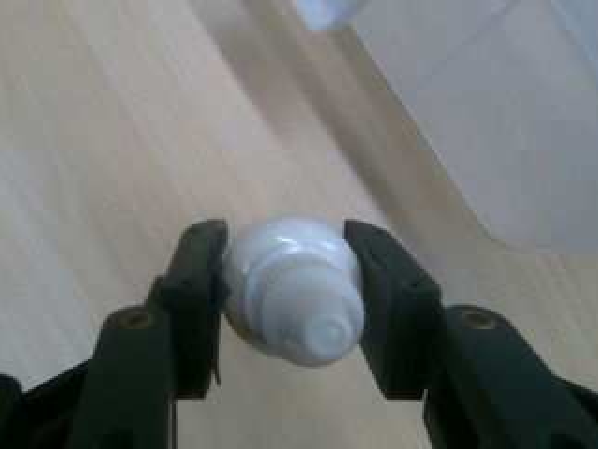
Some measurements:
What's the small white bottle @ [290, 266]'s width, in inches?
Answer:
1.1 inches
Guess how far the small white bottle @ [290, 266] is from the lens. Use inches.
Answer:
3.0 inches
